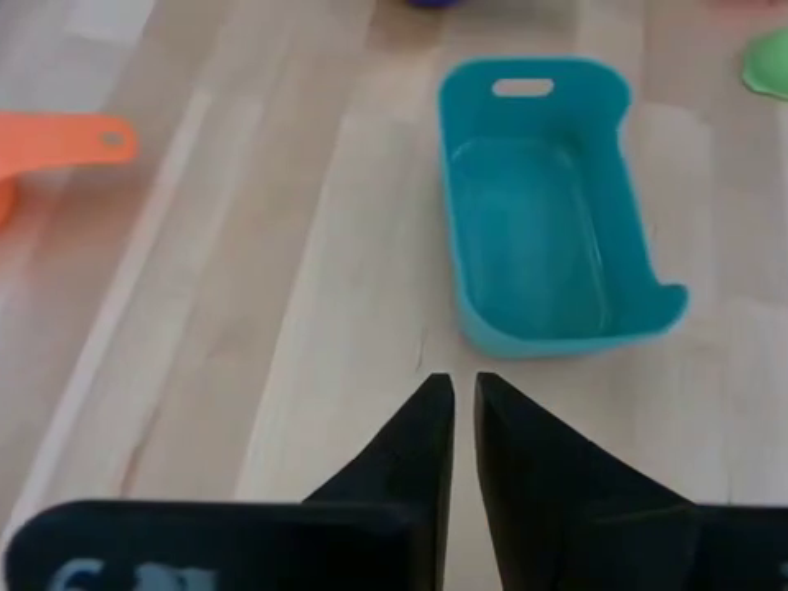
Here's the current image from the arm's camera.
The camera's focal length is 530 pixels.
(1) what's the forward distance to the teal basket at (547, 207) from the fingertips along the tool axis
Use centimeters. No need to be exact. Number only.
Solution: 22
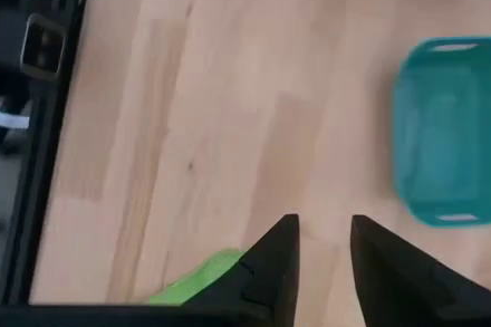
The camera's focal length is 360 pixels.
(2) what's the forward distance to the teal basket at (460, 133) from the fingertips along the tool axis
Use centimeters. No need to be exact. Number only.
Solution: 24
